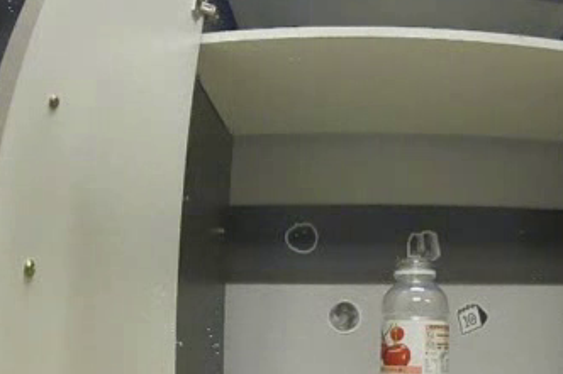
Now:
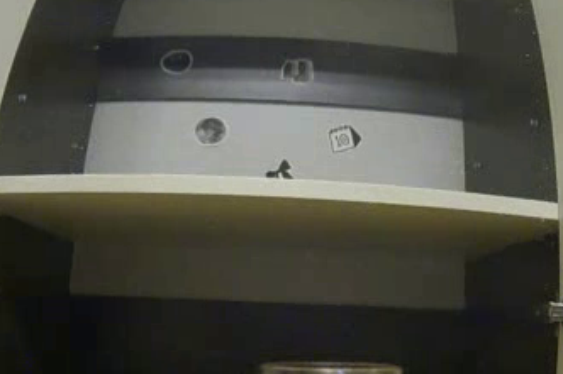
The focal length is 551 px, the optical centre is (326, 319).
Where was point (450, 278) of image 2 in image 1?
out of view
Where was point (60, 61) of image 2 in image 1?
[194, 278]
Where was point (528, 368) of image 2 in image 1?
out of view
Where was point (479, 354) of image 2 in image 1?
out of view
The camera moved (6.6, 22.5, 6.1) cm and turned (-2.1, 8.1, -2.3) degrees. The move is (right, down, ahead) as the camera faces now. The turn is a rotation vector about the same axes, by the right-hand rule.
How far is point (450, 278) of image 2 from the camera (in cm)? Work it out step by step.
Same point in image 1: out of view, so can't triangulate
Depth ≈ 63.6 cm
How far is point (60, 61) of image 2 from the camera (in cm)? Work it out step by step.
Same point in image 1: (194, 278)
Lens distortion: too large to triangulate
Depth ≈ 45.3 cm
